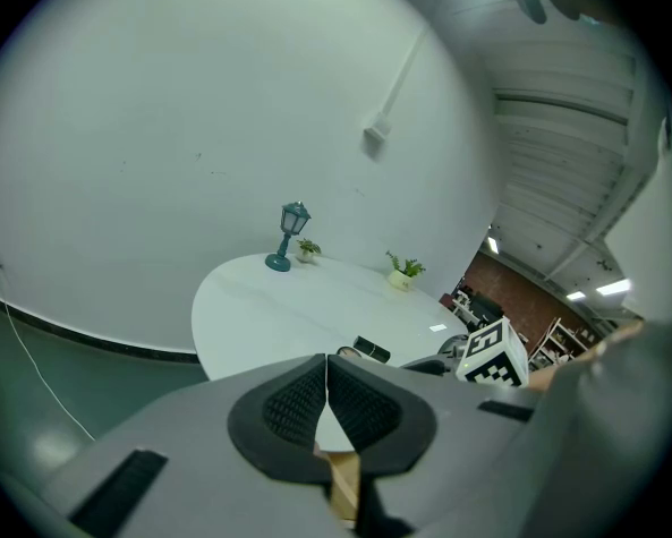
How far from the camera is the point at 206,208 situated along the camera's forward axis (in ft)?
1.50

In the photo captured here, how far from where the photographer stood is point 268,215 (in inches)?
22.44

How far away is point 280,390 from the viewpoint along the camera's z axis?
0.06 m

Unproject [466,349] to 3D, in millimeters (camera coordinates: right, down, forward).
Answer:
(171, 104, 182)

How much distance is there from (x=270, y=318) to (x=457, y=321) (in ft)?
3.29

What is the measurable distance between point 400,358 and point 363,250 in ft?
1.96

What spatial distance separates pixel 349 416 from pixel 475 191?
5.790 feet

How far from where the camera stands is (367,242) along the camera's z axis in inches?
33.61

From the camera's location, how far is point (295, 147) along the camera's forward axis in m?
0.50

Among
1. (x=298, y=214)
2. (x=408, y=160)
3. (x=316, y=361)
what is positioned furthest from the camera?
(x=408, y=160)

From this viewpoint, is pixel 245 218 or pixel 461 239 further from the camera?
pixel 461 239

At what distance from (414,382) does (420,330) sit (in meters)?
0.54

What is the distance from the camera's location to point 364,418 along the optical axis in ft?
0.21

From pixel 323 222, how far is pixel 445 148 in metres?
0.88

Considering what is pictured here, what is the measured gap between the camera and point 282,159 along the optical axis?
500mm

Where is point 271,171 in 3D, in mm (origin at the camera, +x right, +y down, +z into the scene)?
(-212, -327, 504)

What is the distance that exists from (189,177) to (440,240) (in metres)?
1.48

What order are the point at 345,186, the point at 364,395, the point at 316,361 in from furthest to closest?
the point at 345,186 > the point at 316,361 > the point at 364,395

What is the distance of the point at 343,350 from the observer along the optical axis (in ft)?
0.89

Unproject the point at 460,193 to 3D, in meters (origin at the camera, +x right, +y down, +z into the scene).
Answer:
(0.924, -0.561, 1.059)

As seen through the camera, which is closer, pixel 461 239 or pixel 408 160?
pixel 408 160

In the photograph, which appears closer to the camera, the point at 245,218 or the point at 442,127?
the point at 245,218

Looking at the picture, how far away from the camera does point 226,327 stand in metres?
0.22
